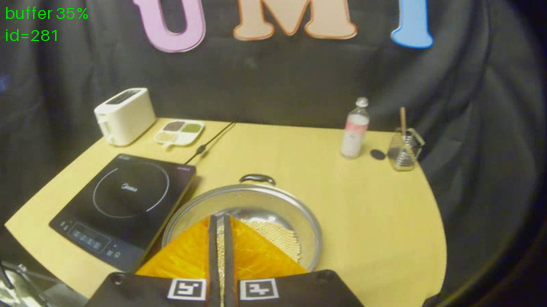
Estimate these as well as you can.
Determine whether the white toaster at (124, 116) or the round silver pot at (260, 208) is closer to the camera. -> the round silver pot
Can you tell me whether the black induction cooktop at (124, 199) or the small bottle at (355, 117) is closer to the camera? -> the black induction cooktop
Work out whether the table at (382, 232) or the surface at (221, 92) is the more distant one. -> the surface at (221, 92)
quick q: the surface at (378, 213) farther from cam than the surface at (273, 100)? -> no
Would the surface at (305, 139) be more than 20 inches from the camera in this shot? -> yes
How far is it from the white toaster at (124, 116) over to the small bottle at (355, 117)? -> ~28.3 inches
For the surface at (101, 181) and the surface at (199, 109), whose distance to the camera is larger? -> the surface at (199, 109)
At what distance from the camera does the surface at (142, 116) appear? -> ~27.1 inches
